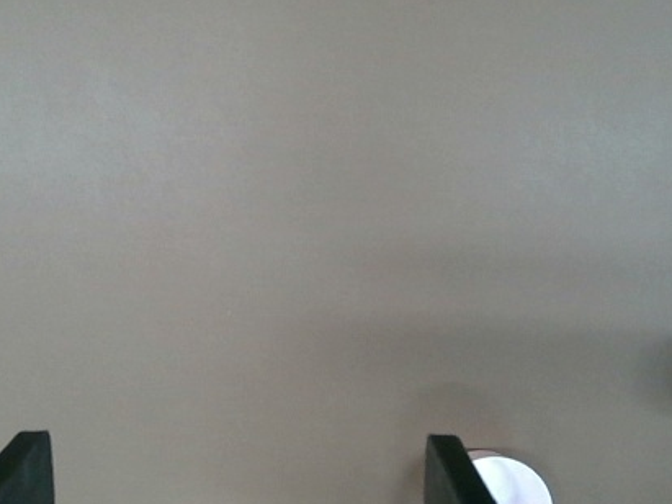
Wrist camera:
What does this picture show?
It shows a mostly bare grey-brown surface with two dark gripper fingertips at the bottom and a partly hidden, round white object next to the right one.

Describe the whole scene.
A plain grey-brown surface fills nearly the whole view, with soft shadows toward the right. Two dark gripper fingers poke in from the bottom edge. Beside the right-hand finger is a round white object with a bit of pinkish color at its edge, partly hidden and cut off by the frame.

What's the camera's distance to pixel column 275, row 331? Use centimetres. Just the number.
63.8

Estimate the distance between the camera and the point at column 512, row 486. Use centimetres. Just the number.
66.7

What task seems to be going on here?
Unclear; possibly approaching a round white object

